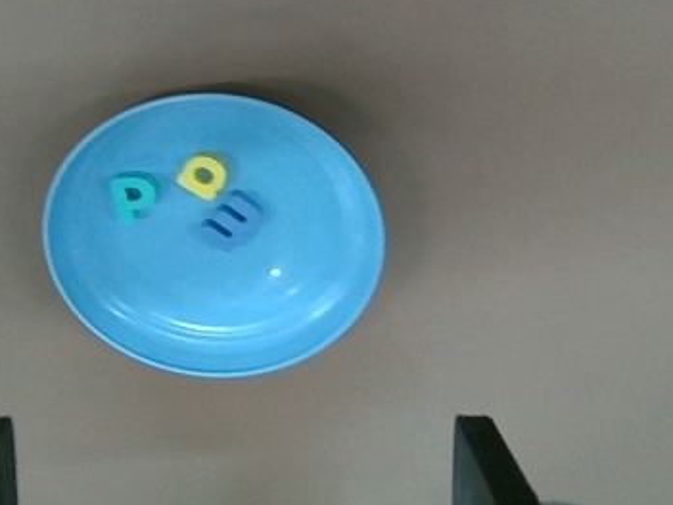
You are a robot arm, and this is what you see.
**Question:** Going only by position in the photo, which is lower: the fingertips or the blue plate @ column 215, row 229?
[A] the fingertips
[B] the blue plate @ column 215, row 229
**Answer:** [A]

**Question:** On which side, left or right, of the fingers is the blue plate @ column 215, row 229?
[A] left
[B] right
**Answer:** [A]

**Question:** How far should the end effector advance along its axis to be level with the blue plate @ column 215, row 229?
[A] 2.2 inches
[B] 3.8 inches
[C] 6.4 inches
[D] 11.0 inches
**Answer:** [D]

